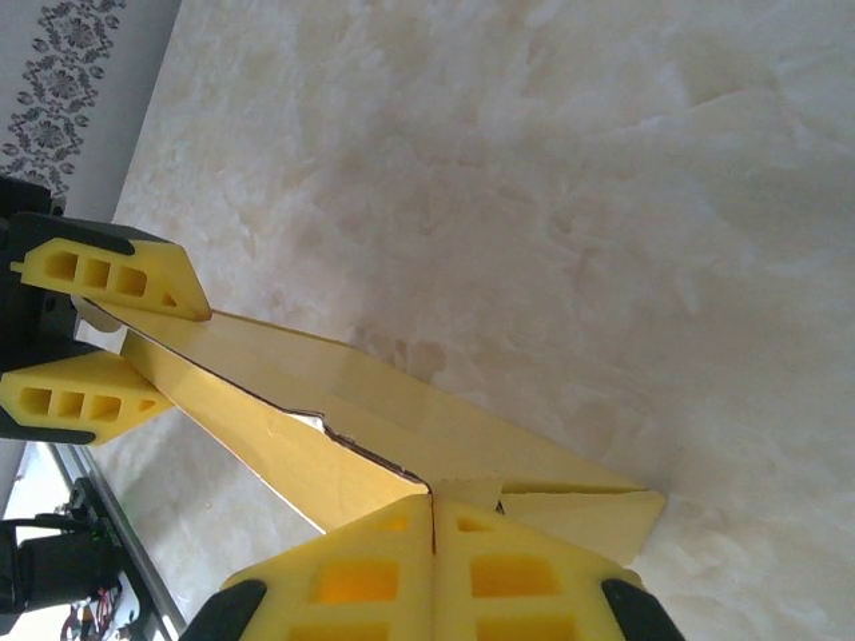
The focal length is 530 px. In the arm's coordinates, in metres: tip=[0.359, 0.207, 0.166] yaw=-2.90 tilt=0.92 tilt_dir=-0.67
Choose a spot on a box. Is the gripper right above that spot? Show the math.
Box: pixel (334, 429)
Going straight down, the gripper lands at: (626, 488)
Gap right in the picture ≈ -0.037 m
Gap up in the picture ≈ 0.017 m
Picture right, in the arm's axes = (cos(yaw), sin(yaw)) = (cos(-2.90), sin(-2.90)) = (-0.971, -0.239)
Picture up, in the arm's axes = (-sin(yaw), cos(yaw)) = (0.239, -0.971)
Move = gap right × picture right + gap up × picture up = -0.037 × (-0.971, -0.239) + 0.017 × (0.239, -0.971) = (0.040, -0.008) m
Goal = tip + move = (0.359, 0.207) + (0.040, -0.008) = (0.399, 0.199) m
Distance to move = √(0.040² + (-0.008)²) = 0.041 m
Lined up (within 0.02 m)? 0.041 ≥ 0.02, so no
